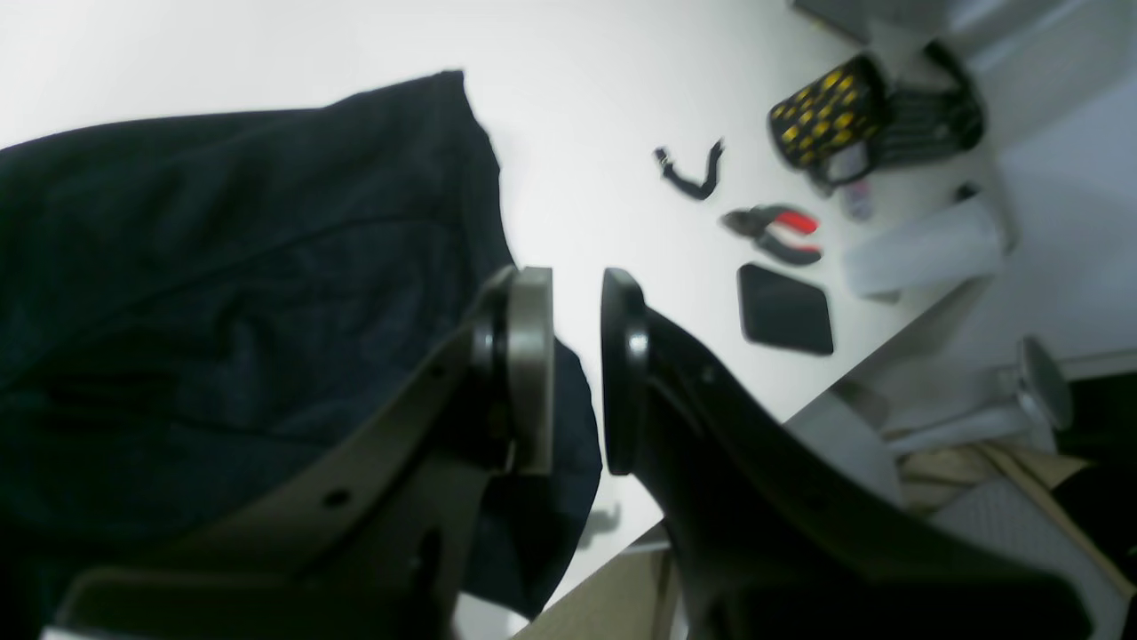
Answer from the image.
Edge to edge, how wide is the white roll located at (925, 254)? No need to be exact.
That'd be about 7 centimeters.
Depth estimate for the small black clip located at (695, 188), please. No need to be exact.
That's 46 centimeters.
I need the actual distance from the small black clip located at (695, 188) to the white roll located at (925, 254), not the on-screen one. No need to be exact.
It's about 30 centimeters.
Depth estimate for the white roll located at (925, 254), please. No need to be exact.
The camera is 55 centimeters from the white roll located at (925, 254).
